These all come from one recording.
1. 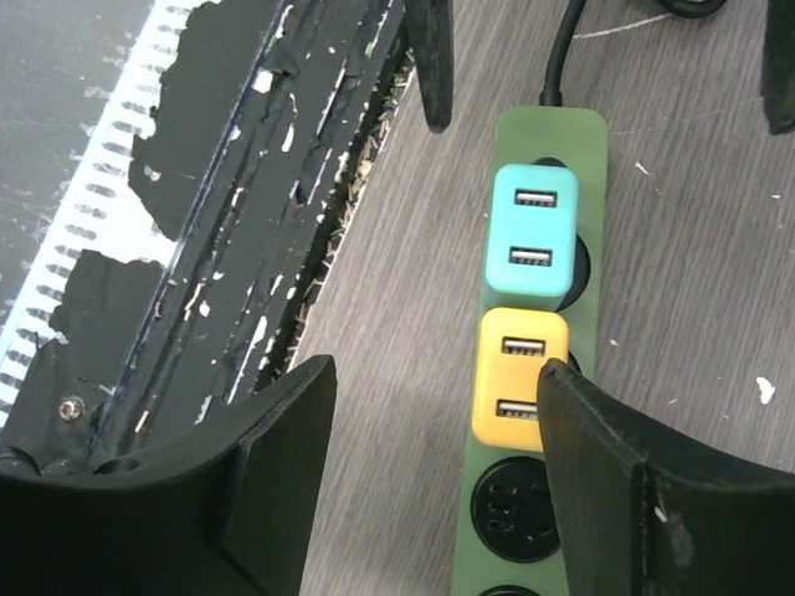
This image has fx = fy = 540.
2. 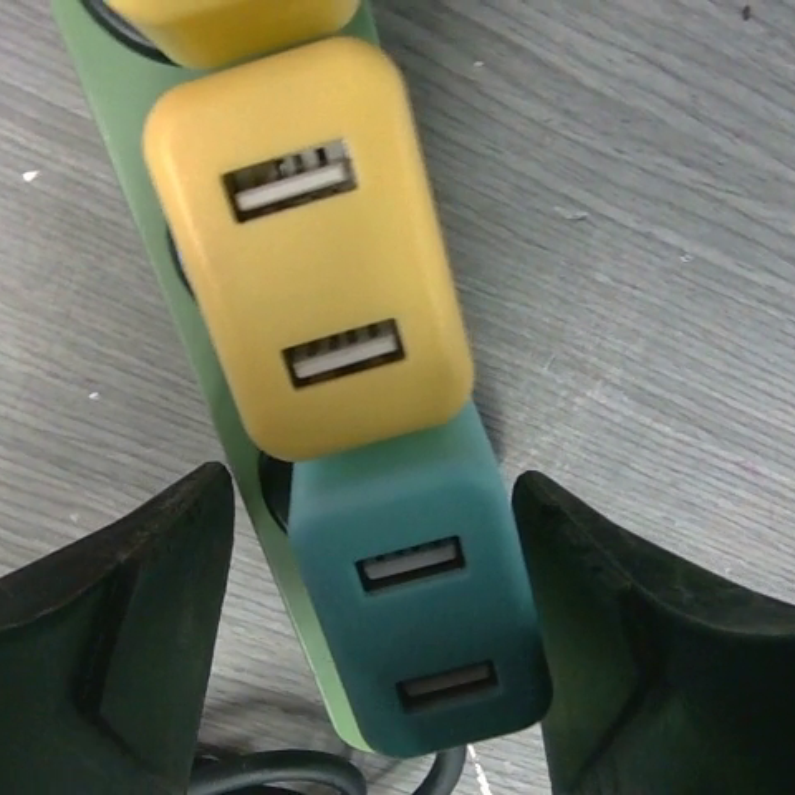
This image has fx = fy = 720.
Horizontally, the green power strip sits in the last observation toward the left.
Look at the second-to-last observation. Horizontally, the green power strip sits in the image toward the right.
